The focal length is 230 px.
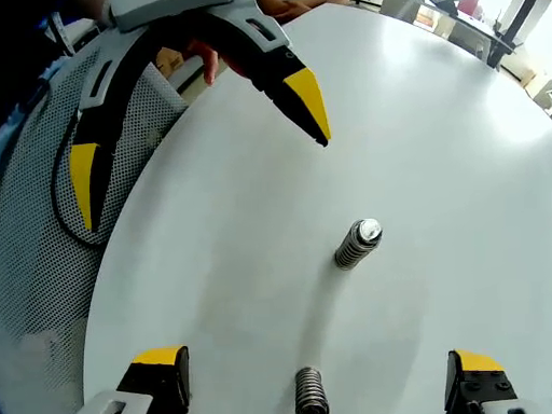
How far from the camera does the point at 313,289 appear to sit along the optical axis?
0.469 ft

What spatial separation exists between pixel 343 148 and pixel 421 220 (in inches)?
3.56

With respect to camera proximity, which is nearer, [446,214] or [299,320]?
[299,320]

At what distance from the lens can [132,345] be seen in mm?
134

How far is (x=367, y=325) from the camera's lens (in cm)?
12.9

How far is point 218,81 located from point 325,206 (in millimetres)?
212

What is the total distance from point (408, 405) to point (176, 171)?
27.3 cm

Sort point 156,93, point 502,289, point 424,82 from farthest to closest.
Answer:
point 424,82
point 156,93
point 502,289

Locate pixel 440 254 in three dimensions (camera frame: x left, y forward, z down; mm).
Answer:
(-129, 143, 34)

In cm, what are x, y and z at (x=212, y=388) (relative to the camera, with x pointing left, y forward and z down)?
(5.1, 11.8, 12.3)

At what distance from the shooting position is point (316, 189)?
0.174m

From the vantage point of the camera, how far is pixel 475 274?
132 mm

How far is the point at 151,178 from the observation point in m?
0.196

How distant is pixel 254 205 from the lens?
6.80 inches

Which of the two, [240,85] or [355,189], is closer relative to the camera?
[355,189]

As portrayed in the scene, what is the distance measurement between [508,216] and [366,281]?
0.192 m

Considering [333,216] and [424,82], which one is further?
[424,82]

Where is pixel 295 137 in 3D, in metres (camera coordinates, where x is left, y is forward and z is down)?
(-0.016, 0.198, -0.063)

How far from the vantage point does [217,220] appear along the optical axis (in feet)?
0.559

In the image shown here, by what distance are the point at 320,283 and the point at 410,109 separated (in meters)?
0.217

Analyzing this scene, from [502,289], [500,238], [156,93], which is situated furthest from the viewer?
[156,93]

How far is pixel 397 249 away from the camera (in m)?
0.149

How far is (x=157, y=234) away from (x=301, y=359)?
0.478ft
